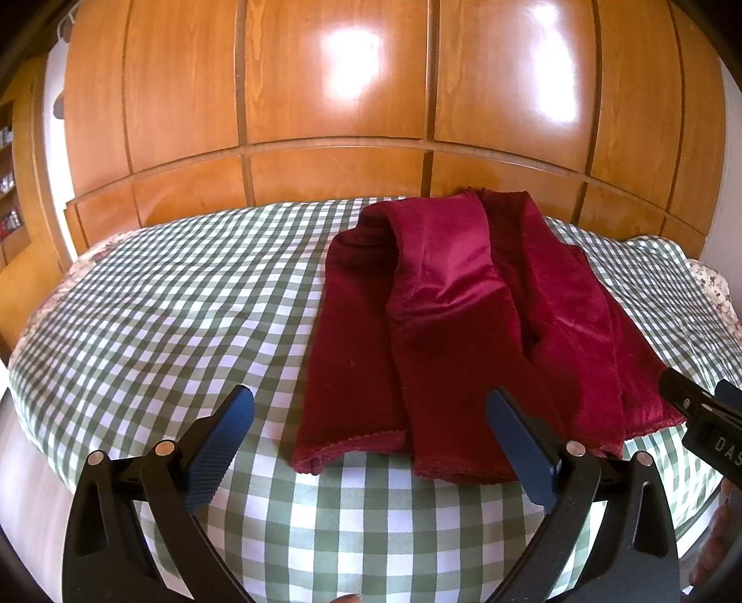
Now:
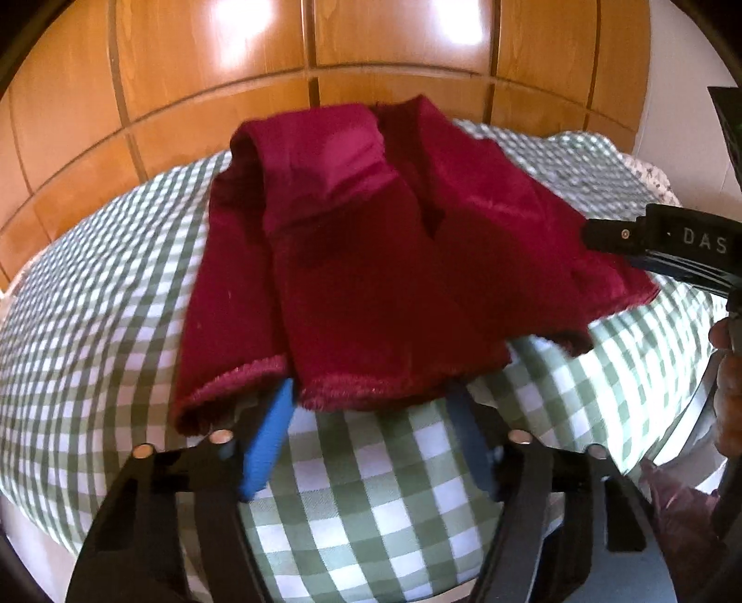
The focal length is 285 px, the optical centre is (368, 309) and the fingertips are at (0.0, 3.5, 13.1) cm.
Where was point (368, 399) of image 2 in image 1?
[462, 475]
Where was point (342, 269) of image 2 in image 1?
[455, 367]
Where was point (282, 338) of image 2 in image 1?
[401, 415]
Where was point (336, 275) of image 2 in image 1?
[450, 372]
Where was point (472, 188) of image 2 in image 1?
[560, 304]
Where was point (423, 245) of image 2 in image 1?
[520, 360]
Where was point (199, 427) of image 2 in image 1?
[313, 468]
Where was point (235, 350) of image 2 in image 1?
[359, 416]
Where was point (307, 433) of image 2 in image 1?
[403, 490]
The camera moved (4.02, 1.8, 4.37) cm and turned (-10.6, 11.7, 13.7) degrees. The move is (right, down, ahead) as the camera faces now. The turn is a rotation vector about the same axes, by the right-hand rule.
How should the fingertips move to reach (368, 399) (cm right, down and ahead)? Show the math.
In image 1: (462, 475)
Lens distortion: too large to triangulate
Estimated depth ≈ 11.6 cm
Right of the camera = (x - centre x) · depth / focal length = (368 - 368) · 11.6 / 285 = 0.0 cm
Down from the camera = (y - centre y) · depth / focal length = (399 - 309) · 11.6 / 285 = 3.7 cm
From the fingertips = (right, down, depth) - fingertips = (0.0, 3.7, 11.6) - (0.0, 3.5, 13.1) = (0.0, 0.2, -1.5) cm
If I closed now, would that point be between the fingertips? yes
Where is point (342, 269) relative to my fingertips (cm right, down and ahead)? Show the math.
In image 1: (455, 367)
Lens distortion: too large to triangulate
Estimated depth ≈ 16.7 cm
Right of the camera = (x - centre x) · depth / focal length = (342 - 368) · 16.7 / 285 = -1.5 cm
Down from the camera = (y - centre y) · depth / focal length = (269 - 309) · 16.7 / 285 = -2.3 cm
From the fingertips = (right, down, depth) - fingertips = (-1.5, -2.3, 16.7) - (0.0, 3.5, 13.1) = (-1.5, -5.8, 3.6) cm
If I closed now, would that point be between the fingertips? no
